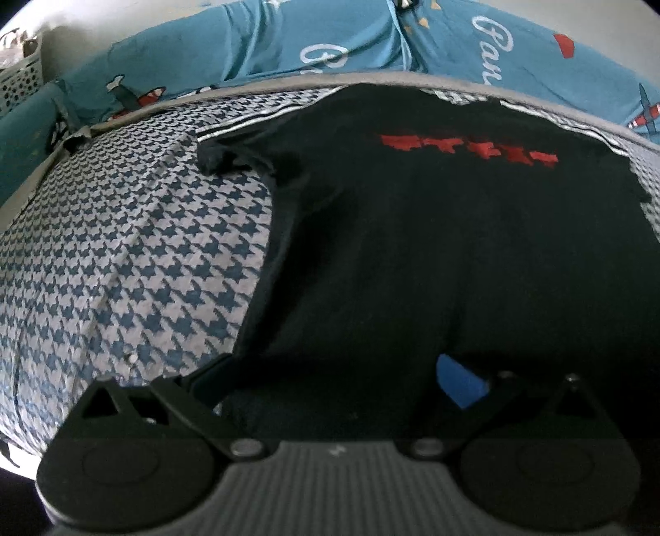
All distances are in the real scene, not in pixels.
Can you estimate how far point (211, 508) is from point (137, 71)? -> Roughly 650 mm
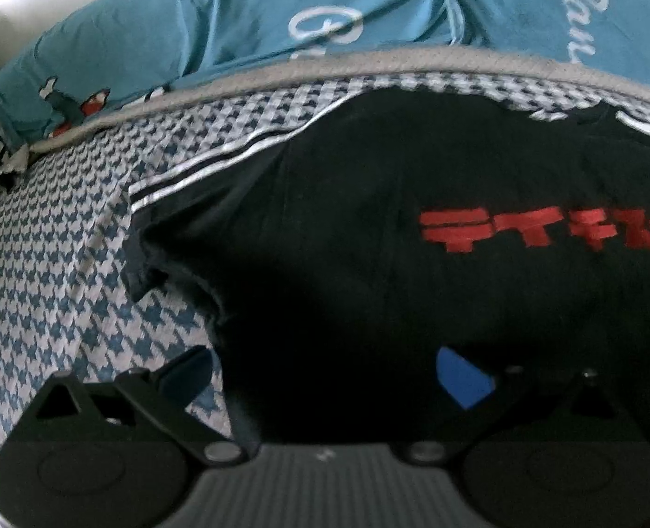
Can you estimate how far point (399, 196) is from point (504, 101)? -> Roughly 157 mm
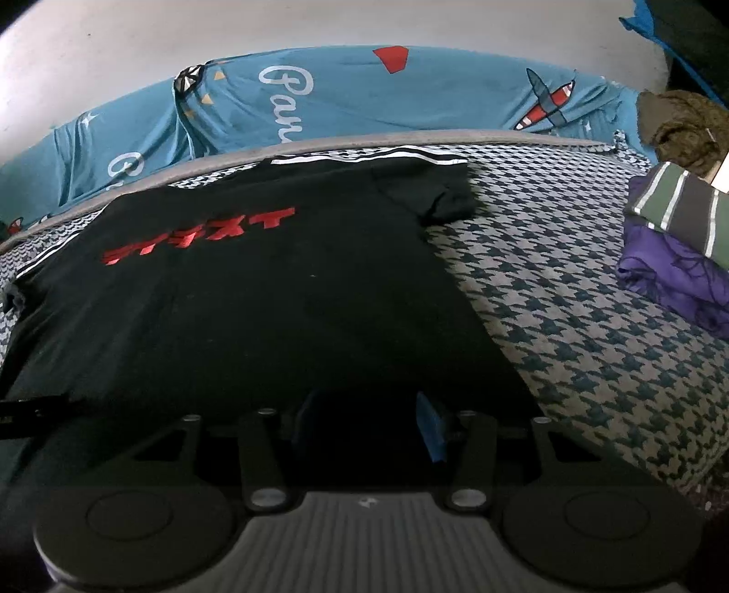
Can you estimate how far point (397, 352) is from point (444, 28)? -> Roughly 666 mm
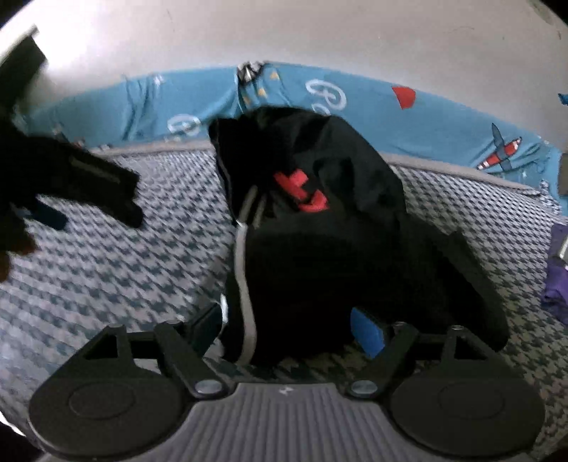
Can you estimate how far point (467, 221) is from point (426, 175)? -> Roughly 156 mm
